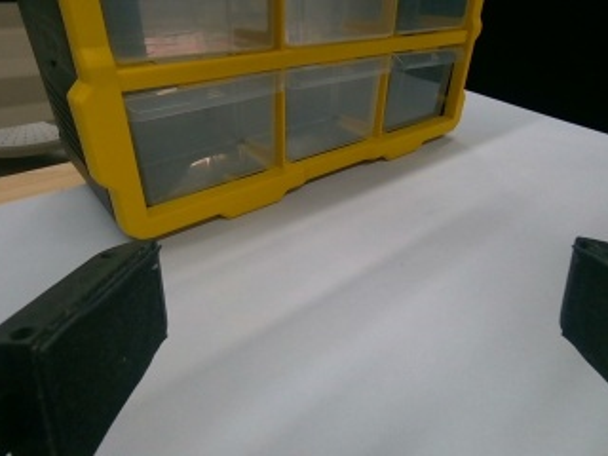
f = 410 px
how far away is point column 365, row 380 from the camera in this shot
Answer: 21.2 centimetres
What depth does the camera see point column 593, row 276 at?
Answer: 7.8 centimetres
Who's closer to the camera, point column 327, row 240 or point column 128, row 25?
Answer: point column 128, row 25
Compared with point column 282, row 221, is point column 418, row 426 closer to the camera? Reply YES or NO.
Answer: YES
